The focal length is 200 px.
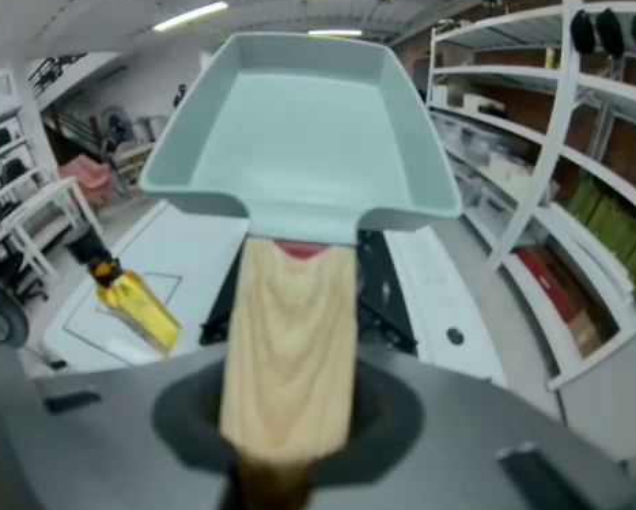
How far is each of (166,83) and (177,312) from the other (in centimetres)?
640.6

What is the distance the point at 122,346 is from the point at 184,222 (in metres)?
0.349

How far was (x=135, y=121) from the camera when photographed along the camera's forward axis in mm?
3747

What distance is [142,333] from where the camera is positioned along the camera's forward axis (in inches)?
7.11

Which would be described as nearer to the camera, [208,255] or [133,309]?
[133,309]

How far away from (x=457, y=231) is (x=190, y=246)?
208.7cm

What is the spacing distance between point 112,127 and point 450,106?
17.585 feet

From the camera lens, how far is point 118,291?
143 millimetres

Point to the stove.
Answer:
(383,290)

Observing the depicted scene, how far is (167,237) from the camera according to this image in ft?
1.405

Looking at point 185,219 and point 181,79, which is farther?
point 181,79

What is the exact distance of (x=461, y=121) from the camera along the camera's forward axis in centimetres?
159.0

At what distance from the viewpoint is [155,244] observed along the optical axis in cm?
40.8

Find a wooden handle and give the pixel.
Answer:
(290,343)

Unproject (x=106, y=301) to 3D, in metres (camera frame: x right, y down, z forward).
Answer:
(-0.202, 0.051, 0.137)

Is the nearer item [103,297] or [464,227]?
[103,297]

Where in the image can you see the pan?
[305, 147]

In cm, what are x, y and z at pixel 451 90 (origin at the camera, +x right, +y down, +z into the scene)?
(149.0, -169.0, 161.5)

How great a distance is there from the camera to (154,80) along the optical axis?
314.2cm

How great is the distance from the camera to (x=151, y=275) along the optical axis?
0.341 m
